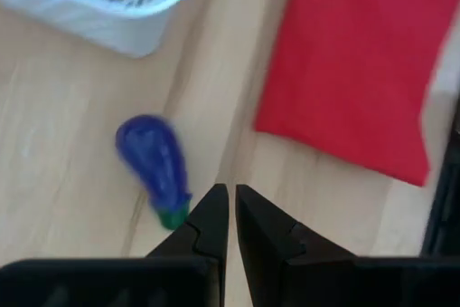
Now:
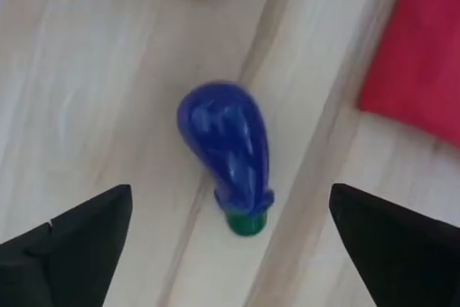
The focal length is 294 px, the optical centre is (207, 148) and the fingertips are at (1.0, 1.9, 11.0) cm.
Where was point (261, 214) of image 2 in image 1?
[181, 211]
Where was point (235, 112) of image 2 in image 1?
[157, 136]
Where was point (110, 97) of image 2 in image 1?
[65, 128]
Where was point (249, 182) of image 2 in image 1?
[171, 187]
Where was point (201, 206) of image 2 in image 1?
[140, 211]
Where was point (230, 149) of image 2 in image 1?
[155, 162]
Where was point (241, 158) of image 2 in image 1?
[164, 169]
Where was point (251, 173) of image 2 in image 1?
[171, 180]
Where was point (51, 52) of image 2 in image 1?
[19, 95]
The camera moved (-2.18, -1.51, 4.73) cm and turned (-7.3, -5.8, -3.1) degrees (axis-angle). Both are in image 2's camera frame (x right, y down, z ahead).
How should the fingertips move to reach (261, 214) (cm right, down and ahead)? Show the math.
Match in image 1: (181, 211)
Lens distortion: small
Corrected for the turn = (181, 211) rotated by (7.3, 5.8, 3.1) degrees = (209, 172)
Disparity in x = 209 - 261 = -52 px
Pixels from centre = 209 - 207 = 2 px
Depth = (focal length × move right - pixels from centre × move ahead) / disparity = (294 × (-2.18) - 2 × 4.73) / (-52) = (-640.92 - 9.46) / (-52) = -650.38 / (-52) = 12.5 cm
Right of the camera = (x - centre x) × depth / focal length = (261 - 207) × 12.5 / 294 = 2.3 cm
Down from the camera = (y - centre y) × depth / focal length = (214 - 148) × 12.5 / 294 = 2.8 cm
Offset = (right, down, depth) - fingertips = (2.3, 2.8, 12.5) - (1.0, 1.9, 11.0) = (1.3, 0.9, 1.5) cm
Between the fingers? maybe
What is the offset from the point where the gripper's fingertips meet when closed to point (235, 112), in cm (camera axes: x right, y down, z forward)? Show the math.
Match in image 1: (157, 136)
Lens distortion: small
Corrected for the turn = (157, 136) rotated by (7.3, 5.8, 3.1) degrees = (188, 97)
Disparity in x = 188 - 235 = -47 px
Pixels from centre = 188 - 207 = -19 px
Depth = (focal length × move right - pixels from centre × move ahead) / disparity = (294 × (-2.18) - (-19) × 4.73) / (-47) = (-640.92 - (-89.87)) / (-47) = -551.05 / (-47) = 11.7 cm
Right of the camera = (x - centre x) × depth / focal length = (235 - 207) × 11.7 / 294 = 1.1 cm
Down from the camera = (y - centre y) × depth / focal length = (112 - 148) × 11.7 / 294 = -1.4 cm
Offset = (right, down, depth) - fingertips = (1.1, -1.4, 11.7) - (1.0, 1.9, 11.0) = (0.1, -3.3, 0.7) cm
Between the fingers? no
